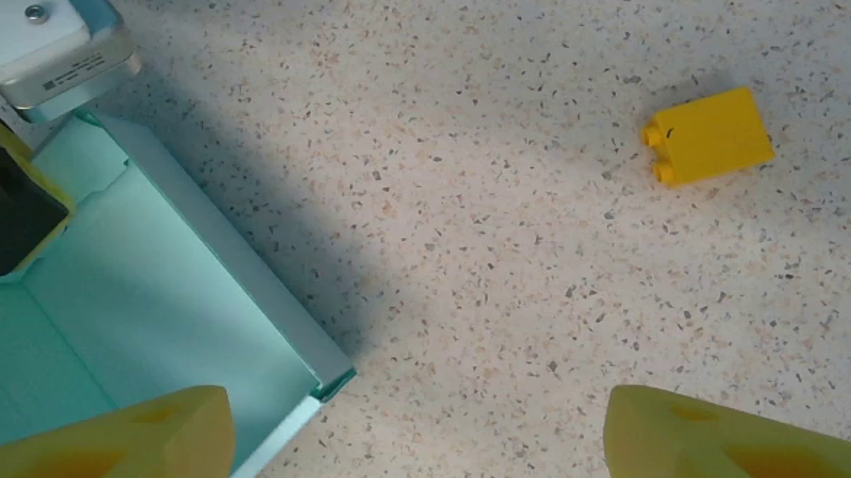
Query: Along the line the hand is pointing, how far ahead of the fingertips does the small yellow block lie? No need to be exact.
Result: 0.15 m
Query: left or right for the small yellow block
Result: right
